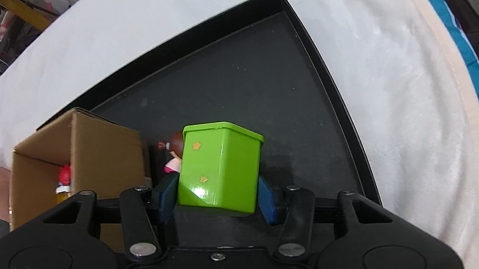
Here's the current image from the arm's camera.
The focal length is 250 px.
Pick farther or closer: relative to the camera, which way must the green box near <219, 165> move to reach the cardboard box near <102, 143>?
A. farther
B. closer
A. farther

Which horizontal direction in the frame leads the green box near <219, 165> to the cardboard box near <102, 143>?
A. right
B. left
B. left

Do you think the green box near <219, 165> is too wide for the gripper fingers if they open to 0.7 inches?
A. Yes
B. No
A. Yes

